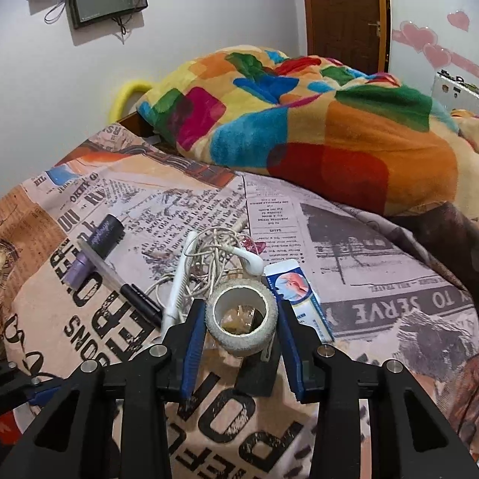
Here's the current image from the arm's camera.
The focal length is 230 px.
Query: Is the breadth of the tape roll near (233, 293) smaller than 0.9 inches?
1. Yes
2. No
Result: 2.
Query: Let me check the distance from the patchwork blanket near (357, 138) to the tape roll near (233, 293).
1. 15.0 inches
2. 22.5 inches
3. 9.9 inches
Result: 3.
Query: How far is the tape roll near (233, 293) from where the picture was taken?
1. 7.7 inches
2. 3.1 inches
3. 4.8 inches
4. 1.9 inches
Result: 3.
